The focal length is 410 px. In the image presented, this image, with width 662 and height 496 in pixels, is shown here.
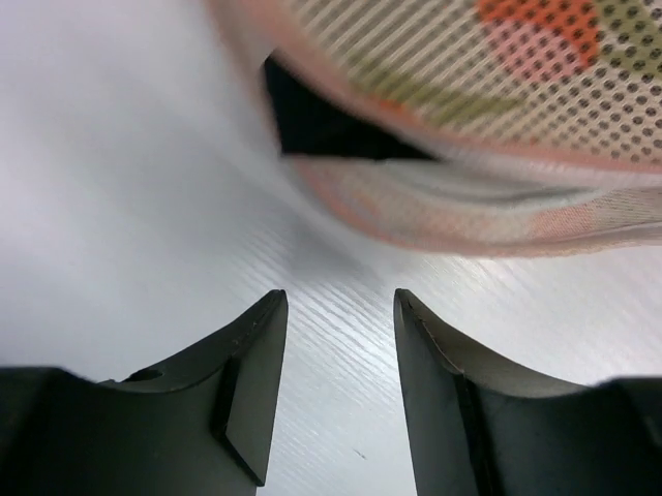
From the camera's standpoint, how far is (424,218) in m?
0.151

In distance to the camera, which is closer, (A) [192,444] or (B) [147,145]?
(A) [192,444]

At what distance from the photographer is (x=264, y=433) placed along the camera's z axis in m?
0.109

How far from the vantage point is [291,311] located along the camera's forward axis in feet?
0.560

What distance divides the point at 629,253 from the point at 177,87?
6.90 inches

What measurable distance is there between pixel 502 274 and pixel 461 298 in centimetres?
1.8

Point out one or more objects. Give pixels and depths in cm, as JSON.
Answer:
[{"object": "bra", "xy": [331, 124], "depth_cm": 13.5}]

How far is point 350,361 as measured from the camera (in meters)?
0.175

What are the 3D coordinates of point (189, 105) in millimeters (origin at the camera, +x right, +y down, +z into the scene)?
(-53, -50, 150)

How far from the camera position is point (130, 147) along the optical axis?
0.157 meters

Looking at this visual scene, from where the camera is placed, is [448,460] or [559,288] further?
[559,288]

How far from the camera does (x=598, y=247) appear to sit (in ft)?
0.479

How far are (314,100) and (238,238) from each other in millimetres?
63

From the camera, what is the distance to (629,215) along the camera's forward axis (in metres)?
0.142

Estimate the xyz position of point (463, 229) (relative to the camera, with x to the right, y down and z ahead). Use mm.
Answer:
(49, -4, 151)

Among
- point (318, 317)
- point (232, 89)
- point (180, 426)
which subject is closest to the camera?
point (180, 426)

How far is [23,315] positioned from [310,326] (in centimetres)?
13.4

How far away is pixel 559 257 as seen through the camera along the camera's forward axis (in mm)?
150
